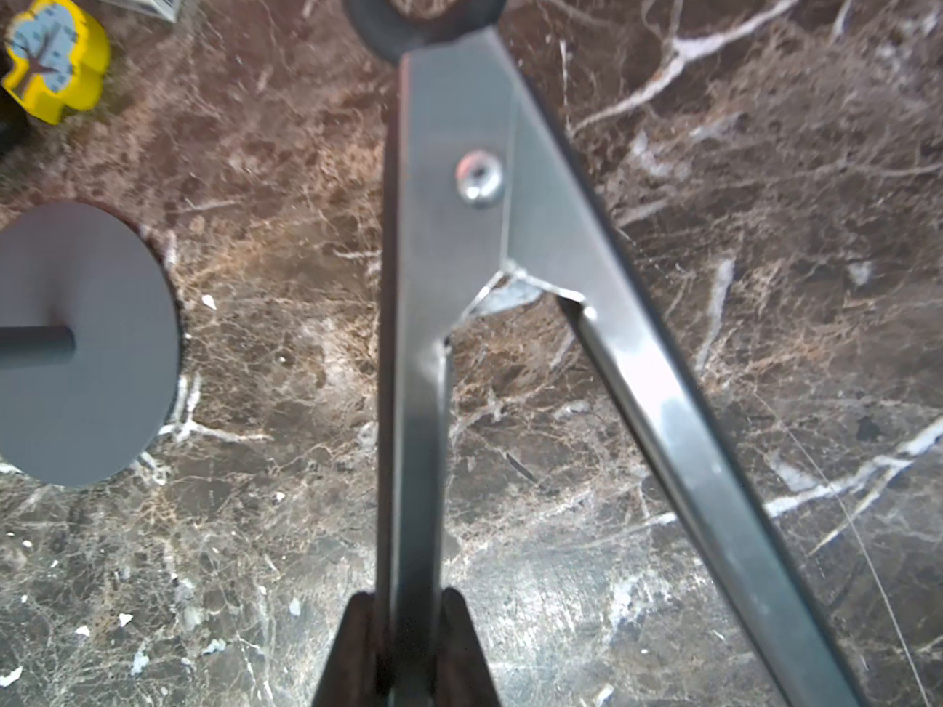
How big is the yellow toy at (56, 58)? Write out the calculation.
True size ~ 5.6 cm
Edges: (16, 99), (94, 21)
Size in pixels = sqrt((94 - 16)**2 + (99 - 21)**2) = 110 px
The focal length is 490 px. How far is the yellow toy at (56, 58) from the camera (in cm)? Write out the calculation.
Depth = focal length * true size / size in pixels = 490 * 5.6 / 110 = 24.9 cm
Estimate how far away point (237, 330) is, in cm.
24.3
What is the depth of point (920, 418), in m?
0.183
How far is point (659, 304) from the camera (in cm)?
20.1
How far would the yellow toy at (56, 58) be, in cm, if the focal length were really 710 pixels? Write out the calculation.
Depth = focal length * true size / size in pixels = 710 * 5.6 / 110 = 36.1 cm
